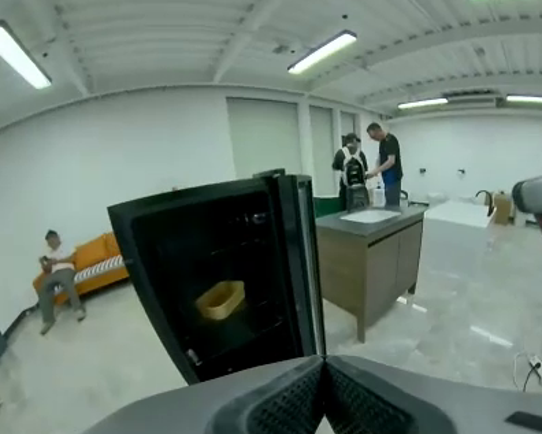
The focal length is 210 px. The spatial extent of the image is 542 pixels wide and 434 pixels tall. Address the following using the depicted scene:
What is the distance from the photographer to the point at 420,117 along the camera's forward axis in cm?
431.1

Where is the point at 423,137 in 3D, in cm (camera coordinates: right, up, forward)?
(387.8, 231.1, 446.4)

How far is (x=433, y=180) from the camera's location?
4403mm

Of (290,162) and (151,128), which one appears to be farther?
(290,162)

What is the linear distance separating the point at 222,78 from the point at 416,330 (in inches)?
174.52

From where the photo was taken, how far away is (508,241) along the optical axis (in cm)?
195.5

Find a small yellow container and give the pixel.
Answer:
(219, 301)

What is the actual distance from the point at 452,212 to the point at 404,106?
12.109 feet

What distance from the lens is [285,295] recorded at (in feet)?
1.86

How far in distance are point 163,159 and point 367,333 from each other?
3598 millimetres

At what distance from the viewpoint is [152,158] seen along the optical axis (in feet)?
10.44

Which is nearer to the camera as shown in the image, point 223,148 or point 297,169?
point 223,148

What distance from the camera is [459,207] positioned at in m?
2.04

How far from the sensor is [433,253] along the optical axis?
1.72m

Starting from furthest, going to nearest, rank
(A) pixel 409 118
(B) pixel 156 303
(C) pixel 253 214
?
(A) pixel 409 118, (C) pixel 253 214, (B) pixel 156 303

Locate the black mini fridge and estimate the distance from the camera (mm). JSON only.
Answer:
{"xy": [158, 274], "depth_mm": 454}

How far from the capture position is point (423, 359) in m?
0.81

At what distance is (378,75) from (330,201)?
104.65 inches

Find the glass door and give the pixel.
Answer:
(301, 263)

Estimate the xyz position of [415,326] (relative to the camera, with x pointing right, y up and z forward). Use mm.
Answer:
(1000, -764, 1081)
